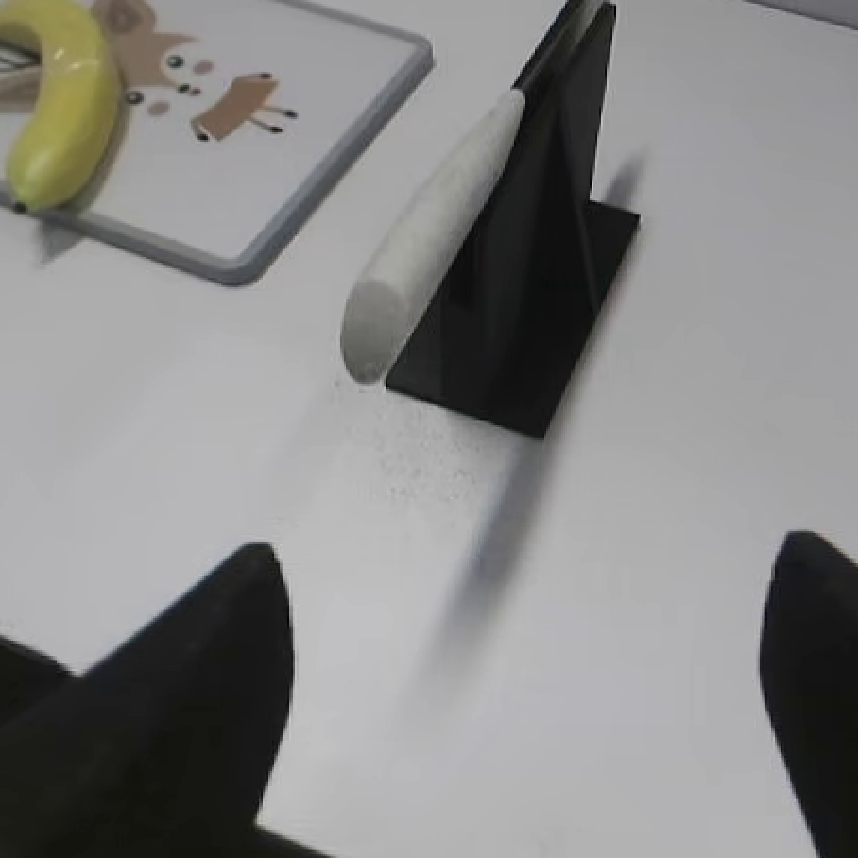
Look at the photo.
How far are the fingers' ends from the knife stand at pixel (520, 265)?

around 28.2 centimeters

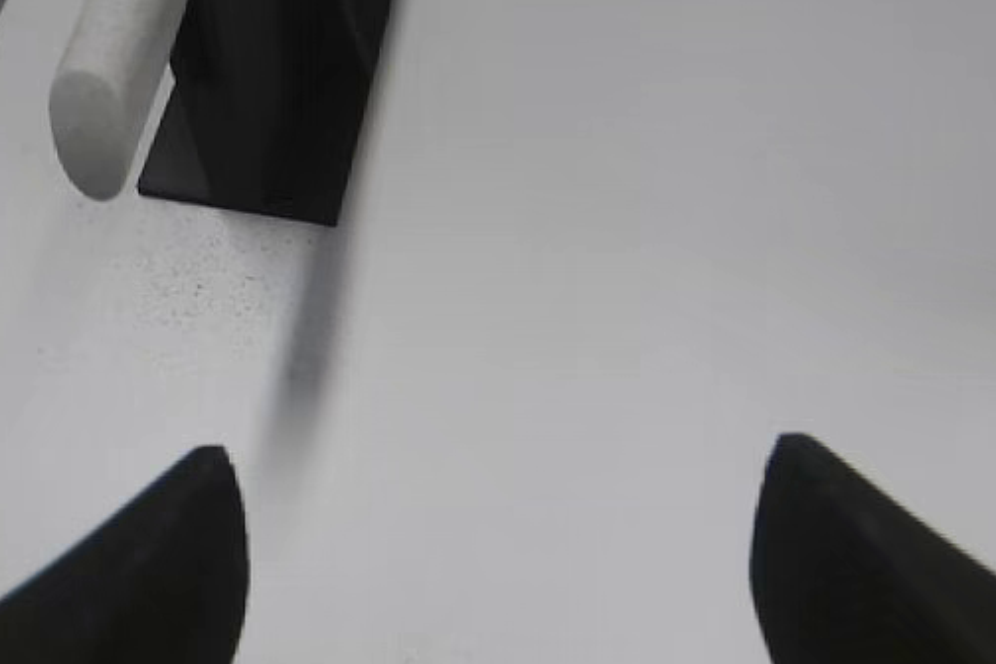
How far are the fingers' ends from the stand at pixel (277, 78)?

around 28.7 centimeters

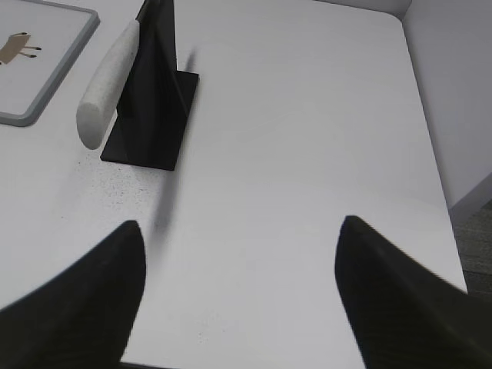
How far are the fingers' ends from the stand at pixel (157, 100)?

around 31.2 centimeters

